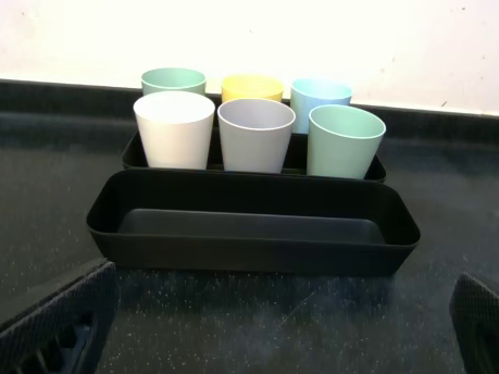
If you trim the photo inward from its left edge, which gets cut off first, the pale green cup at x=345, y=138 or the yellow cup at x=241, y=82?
The yellow cup.
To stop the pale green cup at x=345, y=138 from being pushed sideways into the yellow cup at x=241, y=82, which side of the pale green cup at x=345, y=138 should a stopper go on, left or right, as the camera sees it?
Left.
